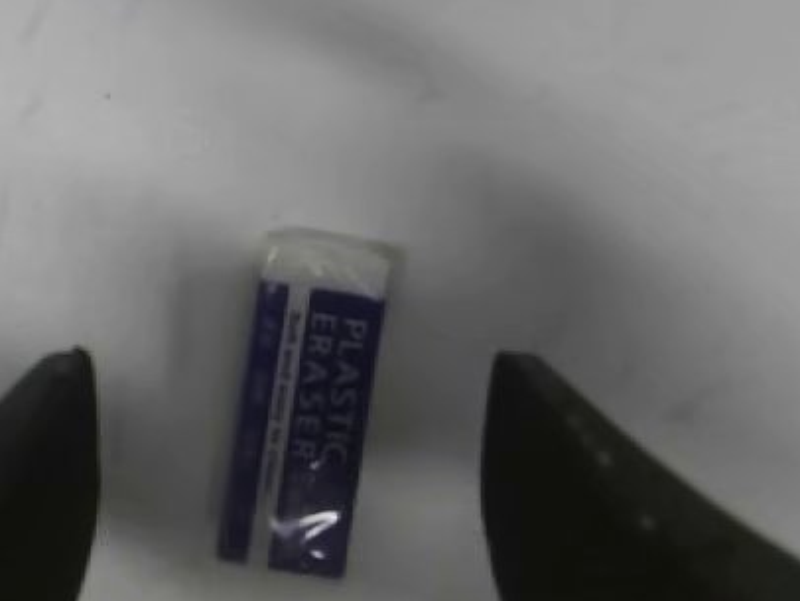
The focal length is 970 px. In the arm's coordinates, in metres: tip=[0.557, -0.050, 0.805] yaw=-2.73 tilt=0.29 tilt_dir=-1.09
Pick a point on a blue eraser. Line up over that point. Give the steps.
Blue eraser: pixel (308, 402)
Going straight down, the gripper lands at: (291, 391)
Gap right in the picture: about 0.003 m
Gap up in the picture: about -0.001 m
Picture right, in the arm's axes = (cos(yaw), sin(yaw)) = (cos(-2.73), sin(-2.73)) = (-0.916, -0.400)
Picture up, in the arm's axes = (-sin(yaw), cos(yaw)) = (0.400, -0.916)
Move = gap right * picture right + gap up * picture up = 0.003 * (-0.916, -0.400) + (-0.001) * (0.400, -0.916) = (-0.003, 0.000) m
Target = tip + move = (0.557, -0.050) + (-0.003, 0.000) = (0.554, -0.050) m
Length of the move = sqrt((-0.003)^2 + 0.000^2) = 0.003 m
Lined up already (within 0.02 m)? 0.003 < 0.02, so yes
